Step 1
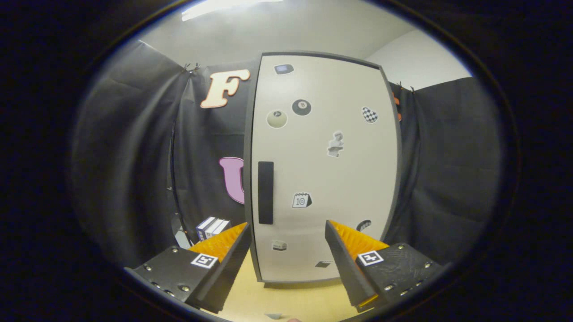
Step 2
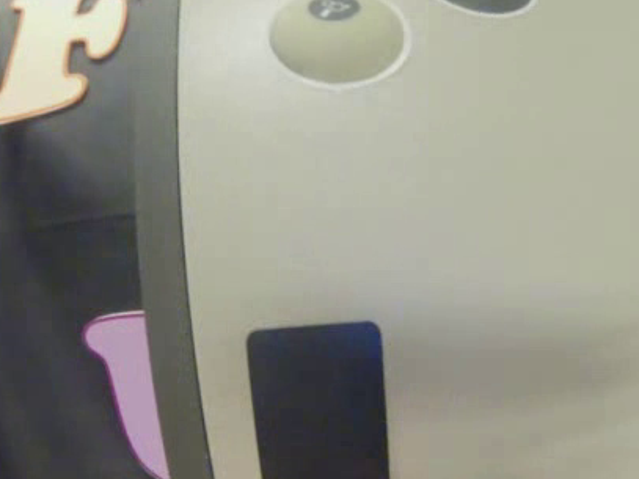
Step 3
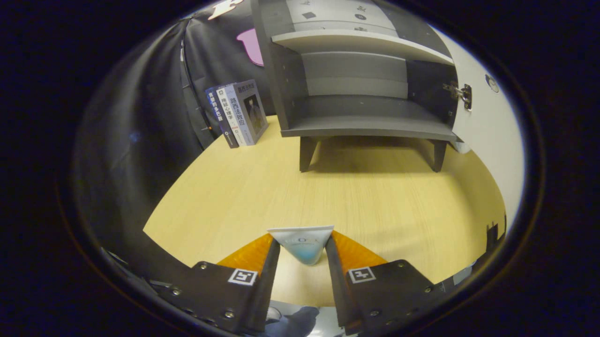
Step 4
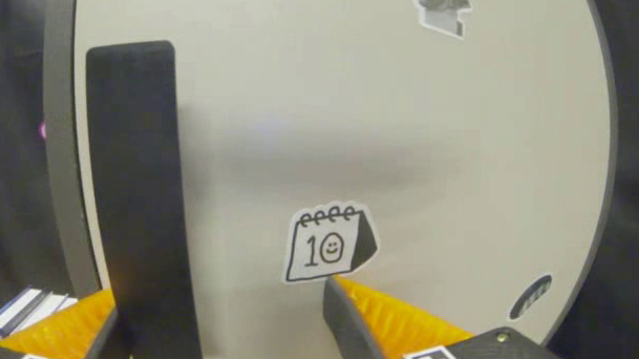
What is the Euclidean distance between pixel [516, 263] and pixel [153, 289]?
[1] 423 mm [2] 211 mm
2
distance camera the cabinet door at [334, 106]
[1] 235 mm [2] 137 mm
2
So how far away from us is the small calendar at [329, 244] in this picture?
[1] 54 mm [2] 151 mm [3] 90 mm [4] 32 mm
2
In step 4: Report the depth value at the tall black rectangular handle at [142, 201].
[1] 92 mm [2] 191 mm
1
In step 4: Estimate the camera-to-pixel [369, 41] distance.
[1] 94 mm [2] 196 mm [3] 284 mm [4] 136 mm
4
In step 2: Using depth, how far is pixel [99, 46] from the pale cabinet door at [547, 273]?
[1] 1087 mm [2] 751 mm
2
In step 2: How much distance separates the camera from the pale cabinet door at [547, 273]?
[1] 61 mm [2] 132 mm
2
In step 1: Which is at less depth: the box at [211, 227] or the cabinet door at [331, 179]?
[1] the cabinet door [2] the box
1
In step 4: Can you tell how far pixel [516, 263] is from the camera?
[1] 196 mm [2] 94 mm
1
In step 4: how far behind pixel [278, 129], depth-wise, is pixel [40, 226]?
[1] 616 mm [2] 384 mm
2
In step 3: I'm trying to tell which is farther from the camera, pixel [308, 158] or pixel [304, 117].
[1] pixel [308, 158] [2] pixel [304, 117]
1
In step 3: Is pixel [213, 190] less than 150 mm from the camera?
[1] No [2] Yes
1
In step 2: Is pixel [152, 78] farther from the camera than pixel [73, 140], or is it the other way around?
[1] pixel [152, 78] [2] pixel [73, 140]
2
